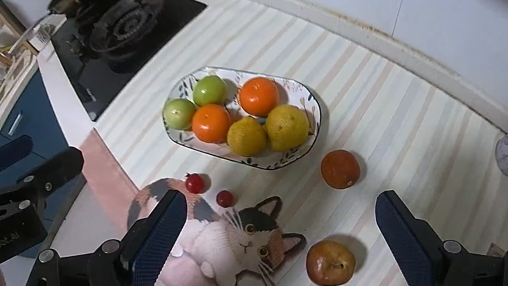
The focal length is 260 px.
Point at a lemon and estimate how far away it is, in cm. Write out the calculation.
Location: (287, 123)
Edge pixels: (280, 105), (294, 147)
Size in the image = √((294 − 280)² + (147 − 105)²) = 44 px
Actual size ≈ 6.2 cm
Distance = focal length × actual size ÷ size in the image = 260 × 6.2 ÷ 44 = 36.6 cm
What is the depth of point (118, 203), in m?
0.397
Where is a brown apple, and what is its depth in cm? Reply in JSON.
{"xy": [329, 262], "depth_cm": 27.7}
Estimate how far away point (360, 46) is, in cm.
48.2
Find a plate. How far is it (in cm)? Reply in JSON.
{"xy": [294, 93], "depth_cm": 43.0}
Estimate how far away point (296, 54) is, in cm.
49.1
